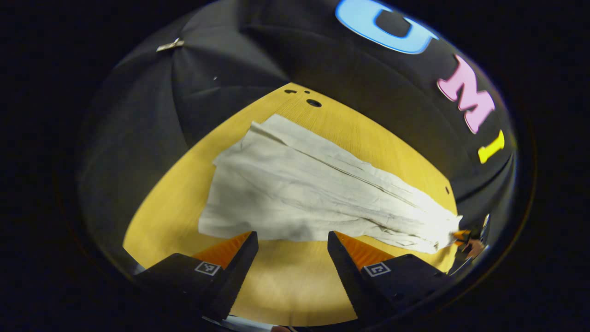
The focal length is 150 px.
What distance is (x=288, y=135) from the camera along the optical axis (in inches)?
10.71

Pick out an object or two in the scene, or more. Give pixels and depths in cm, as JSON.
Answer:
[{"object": "cuffs", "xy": [221, 221], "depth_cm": 15.5}]

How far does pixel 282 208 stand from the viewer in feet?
0.625

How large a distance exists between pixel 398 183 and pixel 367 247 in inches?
11.16

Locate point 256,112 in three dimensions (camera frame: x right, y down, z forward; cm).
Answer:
(-8.6, -14.3, 30.3)

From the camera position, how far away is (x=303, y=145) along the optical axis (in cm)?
27.2

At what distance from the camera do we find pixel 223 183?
0.613ft

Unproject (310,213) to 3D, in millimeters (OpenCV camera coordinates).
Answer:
(23, 72, 198)

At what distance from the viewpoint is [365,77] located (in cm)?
35.2

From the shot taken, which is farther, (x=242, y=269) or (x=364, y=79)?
(x=364, y=79)

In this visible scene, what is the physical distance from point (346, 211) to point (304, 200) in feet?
0.239

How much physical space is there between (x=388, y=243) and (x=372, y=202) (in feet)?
0.337

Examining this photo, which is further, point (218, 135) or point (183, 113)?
point (183, 113)

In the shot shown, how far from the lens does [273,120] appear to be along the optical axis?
0.296m

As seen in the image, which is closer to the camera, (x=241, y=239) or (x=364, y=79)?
(x=241, y=239)

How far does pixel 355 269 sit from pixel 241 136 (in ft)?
0.878

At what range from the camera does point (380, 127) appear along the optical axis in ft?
1.628

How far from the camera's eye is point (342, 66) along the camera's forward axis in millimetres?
347
